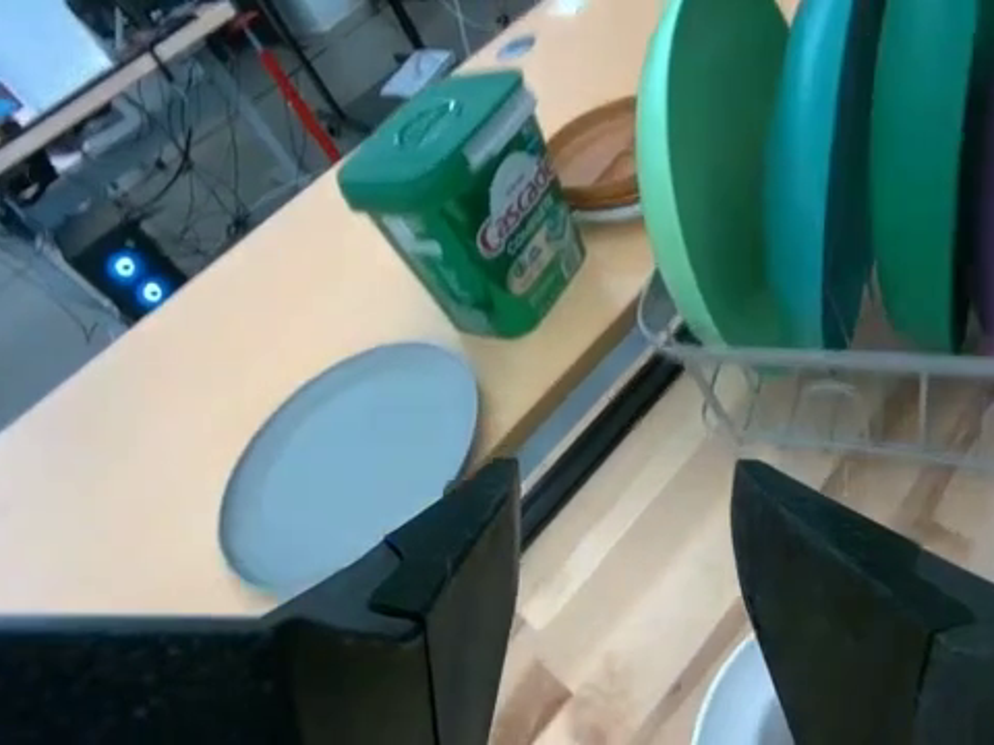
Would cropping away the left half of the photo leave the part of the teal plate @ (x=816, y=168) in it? yes
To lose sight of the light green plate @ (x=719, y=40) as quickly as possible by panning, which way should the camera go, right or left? left
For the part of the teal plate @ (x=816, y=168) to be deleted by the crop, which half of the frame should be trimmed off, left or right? right
